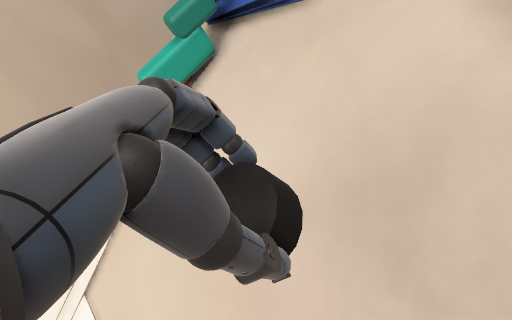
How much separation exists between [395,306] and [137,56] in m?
1.308

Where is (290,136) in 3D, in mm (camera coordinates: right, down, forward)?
(51, -35, 374)

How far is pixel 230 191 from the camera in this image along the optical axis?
0.474ft

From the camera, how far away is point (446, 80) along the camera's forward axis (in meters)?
0.284

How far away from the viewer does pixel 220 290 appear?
337mm

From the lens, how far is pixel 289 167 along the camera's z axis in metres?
0.354

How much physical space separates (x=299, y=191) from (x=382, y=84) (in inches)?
6.90

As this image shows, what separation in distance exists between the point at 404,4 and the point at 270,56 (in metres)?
0.220

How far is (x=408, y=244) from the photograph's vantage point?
243 millimetres

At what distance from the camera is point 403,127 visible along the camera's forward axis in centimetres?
28.9

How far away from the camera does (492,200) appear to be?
0.730 ft

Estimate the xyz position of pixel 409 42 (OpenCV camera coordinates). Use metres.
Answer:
(0.200, -0.153, 0.328)

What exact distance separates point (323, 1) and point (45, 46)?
3.333ft

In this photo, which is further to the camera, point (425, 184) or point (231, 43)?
point (231, 43)

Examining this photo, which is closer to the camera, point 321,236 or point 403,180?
point 403,180

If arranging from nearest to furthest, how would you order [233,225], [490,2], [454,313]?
[233,225], [454,313], [490,2]

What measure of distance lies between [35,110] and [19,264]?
119.7cm

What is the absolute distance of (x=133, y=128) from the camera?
74mm

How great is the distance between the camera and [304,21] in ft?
1.514

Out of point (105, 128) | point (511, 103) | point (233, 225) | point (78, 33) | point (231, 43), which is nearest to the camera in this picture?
point (105, 128)

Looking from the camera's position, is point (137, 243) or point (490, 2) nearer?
point (490, 2)

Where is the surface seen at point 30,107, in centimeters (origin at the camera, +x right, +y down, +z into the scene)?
(-82.4, -19.2, 91.8)

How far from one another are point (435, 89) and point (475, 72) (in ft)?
0.125
